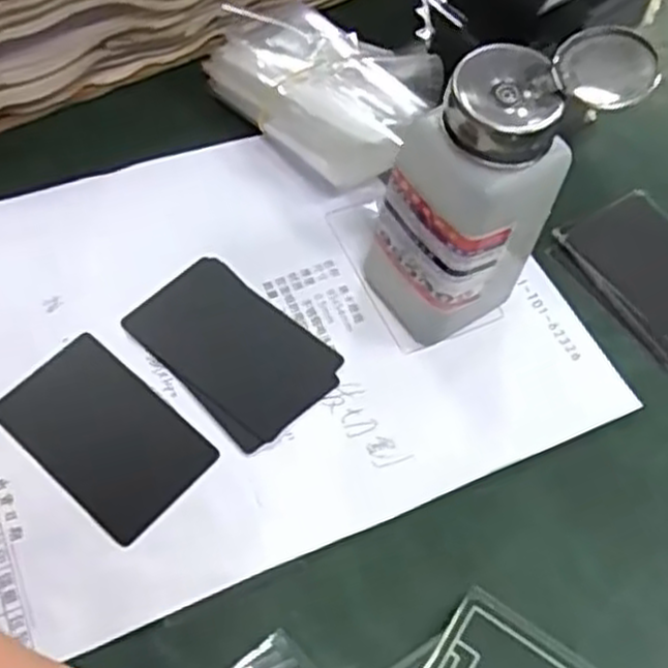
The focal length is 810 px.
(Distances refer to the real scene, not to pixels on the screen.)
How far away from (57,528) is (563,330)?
23.7 centimetres

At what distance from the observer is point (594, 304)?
0.390 meters

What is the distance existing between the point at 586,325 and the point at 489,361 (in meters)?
0.052

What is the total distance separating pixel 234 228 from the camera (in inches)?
15.54

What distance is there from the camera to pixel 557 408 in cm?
36.1

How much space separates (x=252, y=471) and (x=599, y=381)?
0.159 m

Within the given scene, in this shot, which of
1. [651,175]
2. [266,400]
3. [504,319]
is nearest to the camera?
[266,400]

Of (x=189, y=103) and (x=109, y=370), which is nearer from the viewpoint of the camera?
(x=109, y=370)

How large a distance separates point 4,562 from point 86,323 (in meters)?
0.106

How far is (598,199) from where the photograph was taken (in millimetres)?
429

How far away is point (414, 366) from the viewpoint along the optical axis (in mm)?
368

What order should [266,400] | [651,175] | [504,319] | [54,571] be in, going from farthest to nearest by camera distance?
[651,175]
[504,319]
[266,400]
[54,571]

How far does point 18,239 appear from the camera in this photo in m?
0.378

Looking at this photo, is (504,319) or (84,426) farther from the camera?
(504,319)

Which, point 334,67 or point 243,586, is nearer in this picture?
point 243,586

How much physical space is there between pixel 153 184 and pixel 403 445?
184 mm

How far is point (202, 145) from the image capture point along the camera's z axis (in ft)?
1.358

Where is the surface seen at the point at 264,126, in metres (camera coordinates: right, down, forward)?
(-0.037, -0.109, 0.422)

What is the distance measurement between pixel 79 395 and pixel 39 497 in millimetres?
46

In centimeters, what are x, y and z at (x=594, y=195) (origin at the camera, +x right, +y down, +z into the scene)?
(13.5, -7.2, 43.0)

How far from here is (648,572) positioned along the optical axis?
33.1 centimetres

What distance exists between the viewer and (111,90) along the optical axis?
430 mm

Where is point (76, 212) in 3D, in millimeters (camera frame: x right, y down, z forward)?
(-126, -60, 391)
